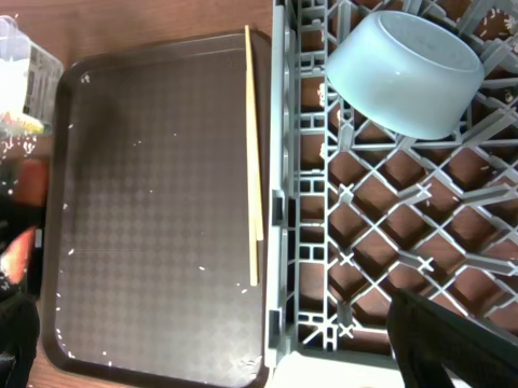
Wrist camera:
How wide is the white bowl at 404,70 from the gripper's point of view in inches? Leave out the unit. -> 4.0
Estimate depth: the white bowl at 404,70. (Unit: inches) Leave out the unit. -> 9.5
